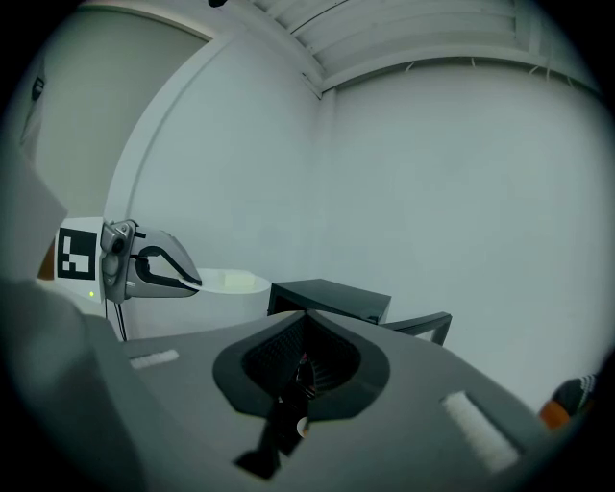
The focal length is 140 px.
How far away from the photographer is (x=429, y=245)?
22.98 inches

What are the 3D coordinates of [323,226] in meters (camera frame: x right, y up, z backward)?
(0.097, 0.108, -0.947)

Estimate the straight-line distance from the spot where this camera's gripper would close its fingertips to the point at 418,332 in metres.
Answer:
0.416

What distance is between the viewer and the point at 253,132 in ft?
2.280

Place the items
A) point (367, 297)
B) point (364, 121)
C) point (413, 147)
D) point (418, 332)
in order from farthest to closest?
1. point (364, 121)
2. point (413, 147)
3. point (367, 297)
4. point (418, 332)

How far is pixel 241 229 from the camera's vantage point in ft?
2.328

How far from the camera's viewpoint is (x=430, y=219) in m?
0.591

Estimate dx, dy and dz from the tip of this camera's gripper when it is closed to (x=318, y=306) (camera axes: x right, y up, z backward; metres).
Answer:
(0.035, -0.130, -0.292)

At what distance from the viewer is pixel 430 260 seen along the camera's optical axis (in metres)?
0.568

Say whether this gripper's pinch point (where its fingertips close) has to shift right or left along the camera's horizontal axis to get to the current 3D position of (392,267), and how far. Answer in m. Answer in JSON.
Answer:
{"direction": "right", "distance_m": 0.437}

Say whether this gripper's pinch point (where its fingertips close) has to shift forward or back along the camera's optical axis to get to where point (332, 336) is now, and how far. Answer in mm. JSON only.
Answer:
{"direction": "back", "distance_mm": 29}

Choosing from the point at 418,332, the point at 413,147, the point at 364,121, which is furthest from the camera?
the point at 364,121

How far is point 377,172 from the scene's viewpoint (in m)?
0.782

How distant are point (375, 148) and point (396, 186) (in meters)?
0.320

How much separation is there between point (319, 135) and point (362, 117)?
376 mm

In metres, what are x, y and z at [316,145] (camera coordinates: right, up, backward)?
(0.065, 0.789, -1.051)

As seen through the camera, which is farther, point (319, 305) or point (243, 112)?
point (243, 112)

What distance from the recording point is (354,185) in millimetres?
861

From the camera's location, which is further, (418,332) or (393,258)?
(393,258)

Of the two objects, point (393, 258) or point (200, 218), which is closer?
point (200, 218)

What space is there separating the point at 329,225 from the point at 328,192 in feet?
0.767

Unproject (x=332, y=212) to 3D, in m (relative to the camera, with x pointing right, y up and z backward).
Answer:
(0.152, 0.194, -0.927)

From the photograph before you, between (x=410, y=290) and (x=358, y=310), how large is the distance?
1.415ft

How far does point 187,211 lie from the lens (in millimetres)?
514

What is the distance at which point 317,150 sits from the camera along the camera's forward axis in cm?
103.9

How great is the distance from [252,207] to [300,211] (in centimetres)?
36.1

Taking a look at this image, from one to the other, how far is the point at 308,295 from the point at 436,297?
60.5cm
